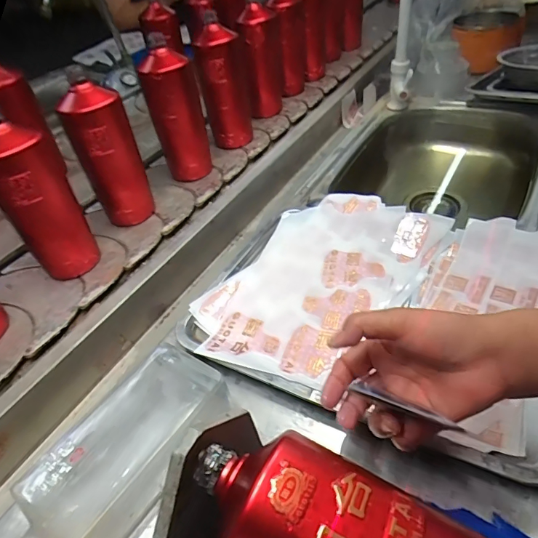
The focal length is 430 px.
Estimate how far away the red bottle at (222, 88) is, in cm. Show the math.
Edges: (210, 10), (234, 149)
Real size ≈ 24.8 cm
Size in the image = sqrt((234 - 210)^2 + (149 - 10)^2) = 141 px
Distance from the camera = focal length * real size / size in the image = 430 * 24.8 / 141 = 75.6 cm
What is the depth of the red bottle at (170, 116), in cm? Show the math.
Edges: (153, 34), (195, 181)
Real size ≈ 24.0 cm
Size in the image = sqrt((195 - 153)^2 + (181 - 34)^2) = 153 px
Distance from the camera = focal length * real size / size in the image = 430 * 24.0 / 153 = 67.5 cm
